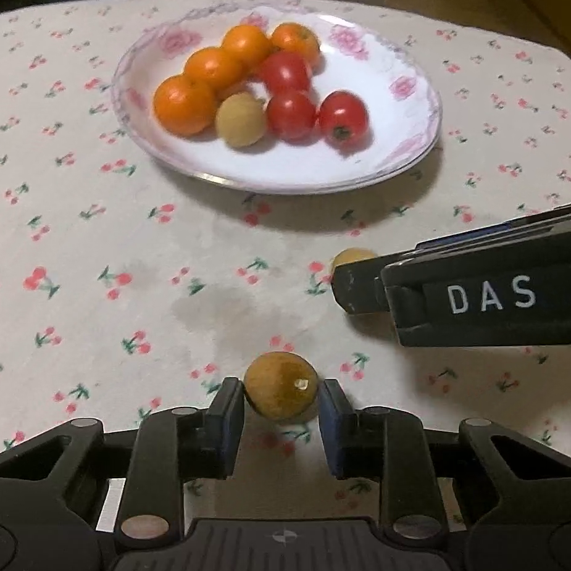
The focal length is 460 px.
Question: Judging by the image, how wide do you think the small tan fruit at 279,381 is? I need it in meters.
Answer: Around 0.024m, I'd say.

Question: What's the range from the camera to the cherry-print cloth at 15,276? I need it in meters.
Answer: Looks like 0.196m.

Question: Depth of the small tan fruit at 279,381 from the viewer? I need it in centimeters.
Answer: It's roughly 15.1cm from the lens.

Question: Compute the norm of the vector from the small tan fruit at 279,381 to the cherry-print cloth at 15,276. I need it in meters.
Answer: About 0.140m, straight-line.

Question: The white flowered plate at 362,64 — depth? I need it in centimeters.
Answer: Looks like 28.7cm.

